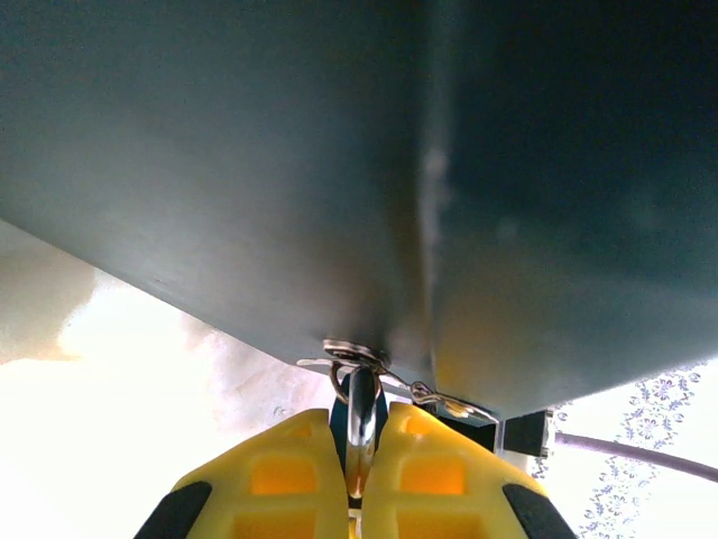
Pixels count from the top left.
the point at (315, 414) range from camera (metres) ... 0.09
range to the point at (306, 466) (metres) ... 0.07
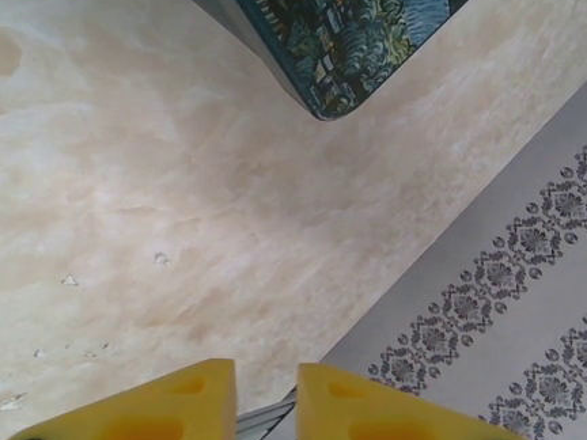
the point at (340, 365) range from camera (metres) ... 0.77
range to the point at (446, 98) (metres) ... 0.39
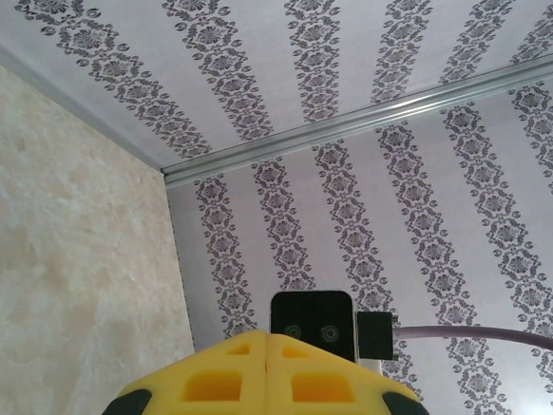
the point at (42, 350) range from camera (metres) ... 0.33
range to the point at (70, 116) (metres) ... 0.47
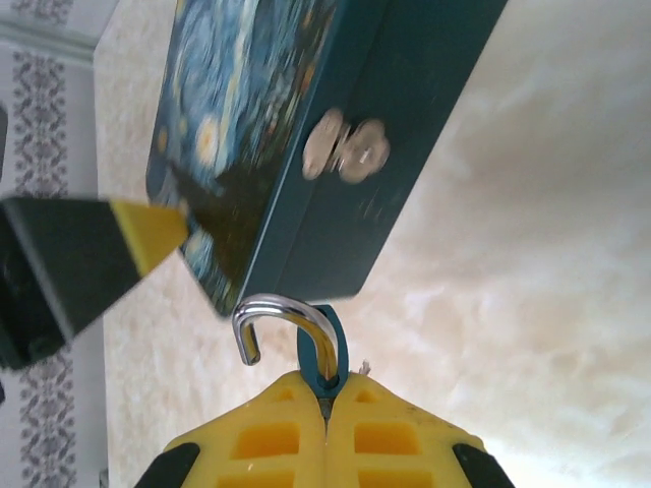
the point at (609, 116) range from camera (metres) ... 0.13
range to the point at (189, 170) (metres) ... 0.19
